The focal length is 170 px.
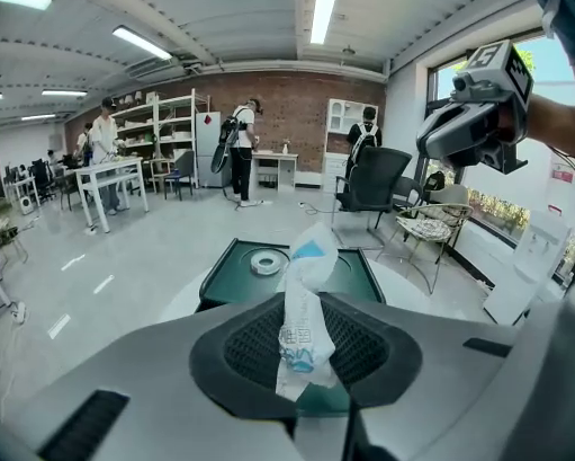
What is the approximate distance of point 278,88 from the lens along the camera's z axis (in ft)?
6.83

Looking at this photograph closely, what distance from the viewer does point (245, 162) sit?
1.80 meters

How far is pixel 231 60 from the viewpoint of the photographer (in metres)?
1.86

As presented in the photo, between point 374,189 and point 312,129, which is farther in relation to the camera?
point 312,129

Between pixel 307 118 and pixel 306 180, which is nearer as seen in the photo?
pixel 307 118

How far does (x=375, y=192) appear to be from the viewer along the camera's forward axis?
1.10 meters

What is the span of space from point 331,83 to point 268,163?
5.380 ft

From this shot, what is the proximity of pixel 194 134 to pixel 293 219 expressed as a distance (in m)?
1.90

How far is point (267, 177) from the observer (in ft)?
9.29

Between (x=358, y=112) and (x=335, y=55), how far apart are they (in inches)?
36.32

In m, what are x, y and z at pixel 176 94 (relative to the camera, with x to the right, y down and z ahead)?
(-1.962, -2.251, 2.109)

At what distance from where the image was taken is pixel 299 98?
2.15 m

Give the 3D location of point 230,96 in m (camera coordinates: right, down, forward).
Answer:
(-0.942, -2.069, 2.150)

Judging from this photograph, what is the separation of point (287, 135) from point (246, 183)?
1.17 meters

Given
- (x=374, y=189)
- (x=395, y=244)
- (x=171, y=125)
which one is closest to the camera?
(x=374, y=189)

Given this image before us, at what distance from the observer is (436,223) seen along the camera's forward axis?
0.80 meters

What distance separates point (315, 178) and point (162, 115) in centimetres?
292.8

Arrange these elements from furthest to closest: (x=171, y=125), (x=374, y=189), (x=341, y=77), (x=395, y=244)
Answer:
(x=171, y=125) → (x=341, y=77) → (x=395, y=244) → (x=374, y=189)

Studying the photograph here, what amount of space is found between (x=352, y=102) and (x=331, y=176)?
1247 millimetres

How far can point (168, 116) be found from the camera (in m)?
2.21

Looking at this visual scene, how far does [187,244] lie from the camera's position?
1.20 m

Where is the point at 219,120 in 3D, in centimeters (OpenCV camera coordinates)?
(-95.6, -149.0, 199.1)

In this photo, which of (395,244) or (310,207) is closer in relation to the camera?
(395,244)
